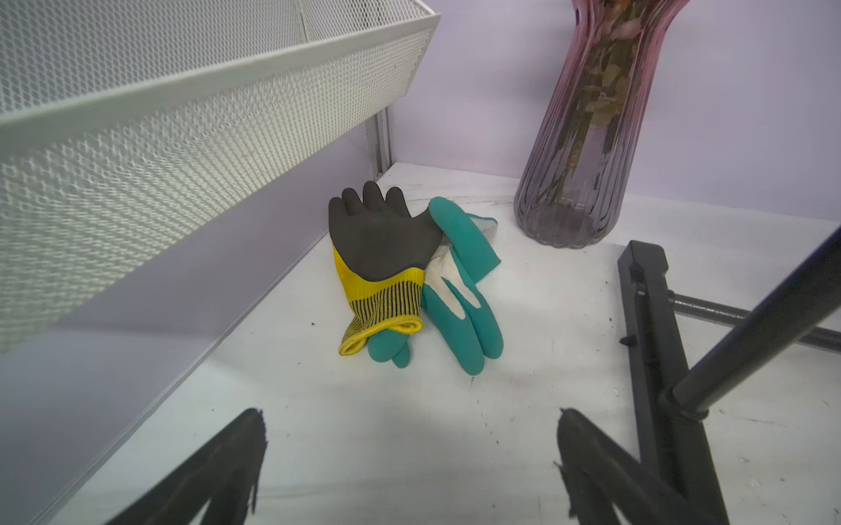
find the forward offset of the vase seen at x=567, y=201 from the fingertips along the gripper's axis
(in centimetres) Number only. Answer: 21.2
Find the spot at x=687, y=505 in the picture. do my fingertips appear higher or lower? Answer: higher
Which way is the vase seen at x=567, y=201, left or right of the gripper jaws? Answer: right
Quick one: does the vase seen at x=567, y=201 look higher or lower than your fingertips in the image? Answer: higher
